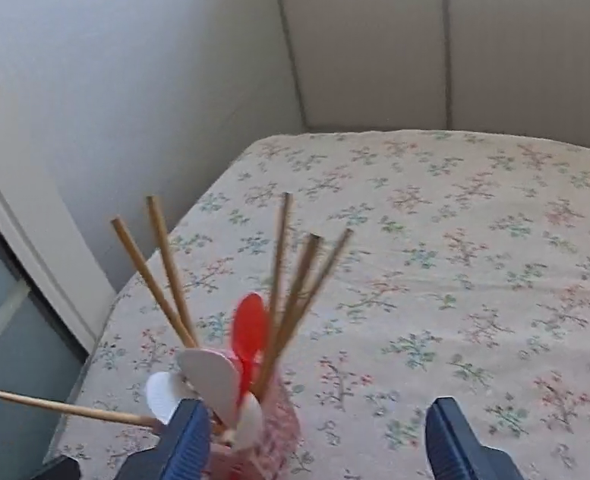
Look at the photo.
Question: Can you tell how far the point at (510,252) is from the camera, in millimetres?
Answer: about 485 millimetres

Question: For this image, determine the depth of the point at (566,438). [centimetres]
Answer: about 31.3 centimetres

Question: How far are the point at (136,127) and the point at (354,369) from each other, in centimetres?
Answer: about 51.2 centimetres

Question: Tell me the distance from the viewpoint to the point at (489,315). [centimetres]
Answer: about 42.8 centimetres

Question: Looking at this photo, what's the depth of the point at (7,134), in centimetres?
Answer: about 35.8 centimetres

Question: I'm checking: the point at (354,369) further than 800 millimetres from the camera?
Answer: no

